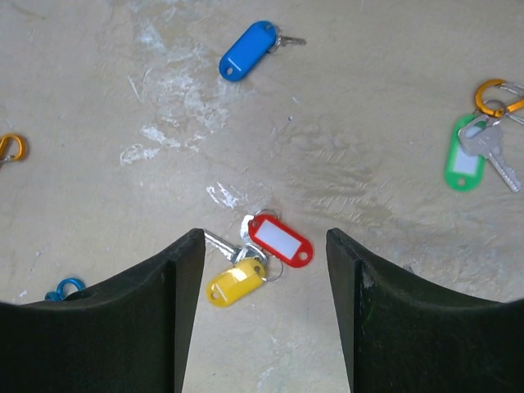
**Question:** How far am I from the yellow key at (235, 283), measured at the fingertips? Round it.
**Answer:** I estimate 9 cm.

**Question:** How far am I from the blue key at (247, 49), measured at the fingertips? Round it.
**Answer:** I estimate 14 cm.

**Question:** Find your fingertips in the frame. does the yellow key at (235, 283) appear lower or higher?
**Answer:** The yellow key at (235, 283) is lower in the frame.

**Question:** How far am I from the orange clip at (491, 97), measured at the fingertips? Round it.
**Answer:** I estimate 17 cm.

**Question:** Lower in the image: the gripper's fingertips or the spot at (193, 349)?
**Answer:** The spot at (193, 349) is lower in the image.

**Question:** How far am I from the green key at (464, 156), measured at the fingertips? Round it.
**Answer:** I estimate 14 cm.

